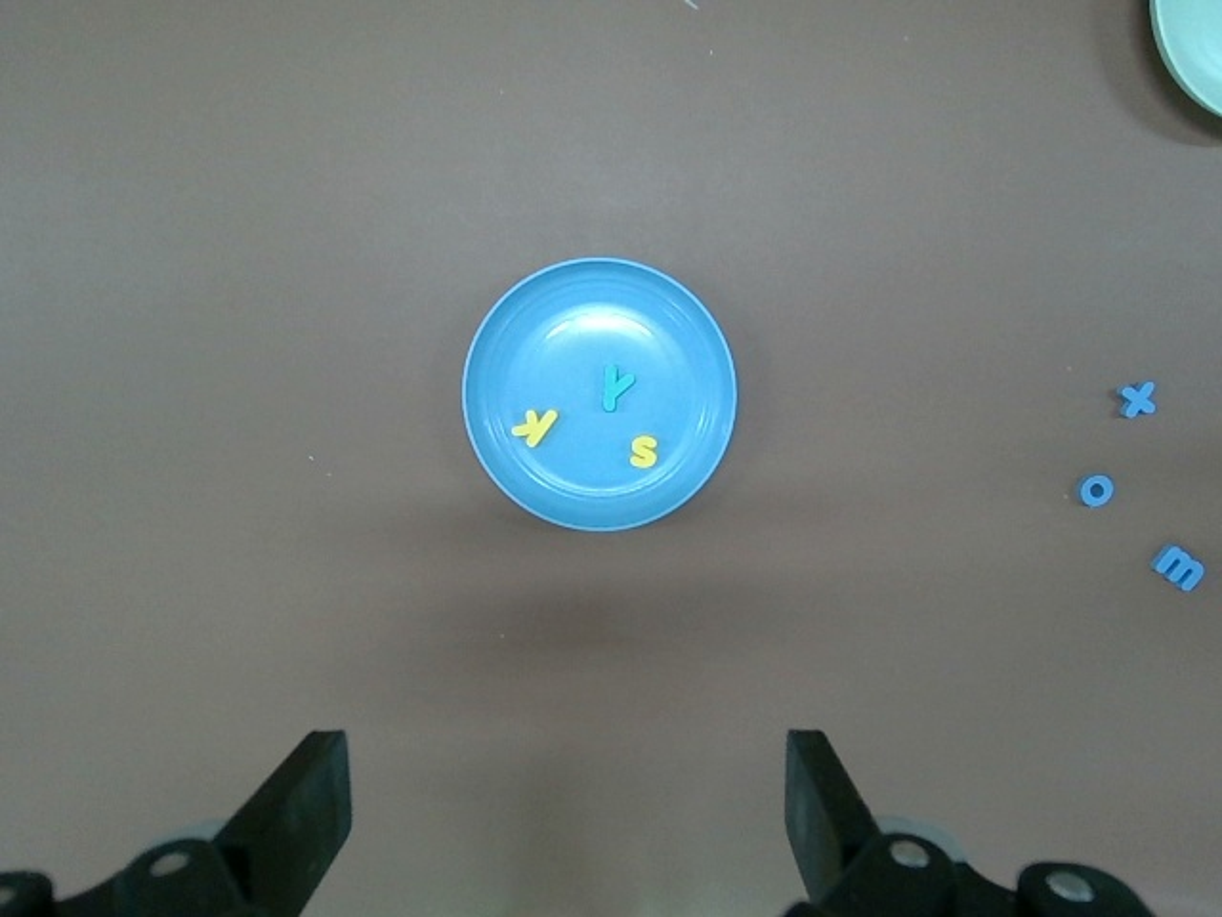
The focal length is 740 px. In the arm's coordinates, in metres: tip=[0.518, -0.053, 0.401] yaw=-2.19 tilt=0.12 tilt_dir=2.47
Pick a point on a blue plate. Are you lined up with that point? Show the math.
Blue plate: at (600, 392)
Where the gripper would land: (606, 440)
Gap right in the picture ≈ -0.005 m
Gap up in the picture ≈ 0.036 m
Picture right, in the arm's axes = (cos(yaw), sin(yaw)) = (cos(-2.19), sin(-2.19)) = (-0.580, -0.814)
Picture up, in the arm's axes = (-sin(yaw), cos(yaw)) = (0.814, -0.580)
Move = gap right × picture right + gap up × picture up = -0.005 × (-0.580, -0.814) + 0.036 × (0.814, -0.580) = (0.032, -0.017) m
New position = tip + move = (0.518, -0.053) + (0.032, -0.017) = (0.550, -0.070) m
Distance to move = √(0.032² + (-0.017)²) = 0.036 m
Lined up (within 0.02 m)? 0.036 ≥ 0.02, so no
